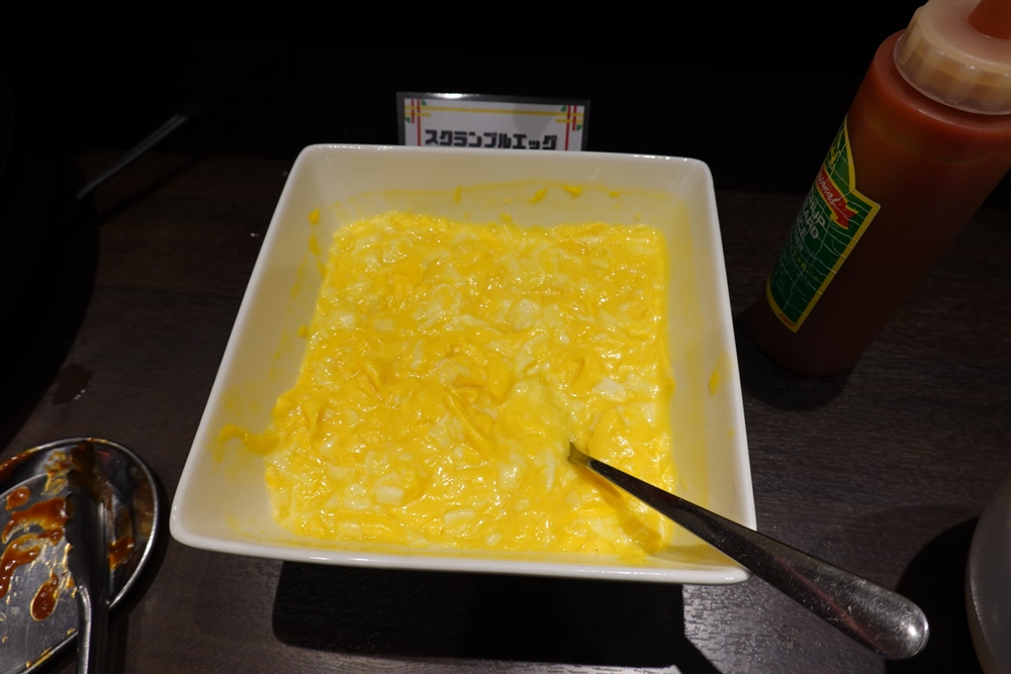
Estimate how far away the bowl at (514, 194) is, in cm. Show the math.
Endpoints: (176, 487), (752, 484)
True span ≈ 29.4 cm
Span in the image = √((752 - 176)² + (487 - 484)²) = 576 px
Focal length ≈ 670 px
Distance = focal length × true span / span in the image = 670 × 29.4 / 576 = 34.2 cm
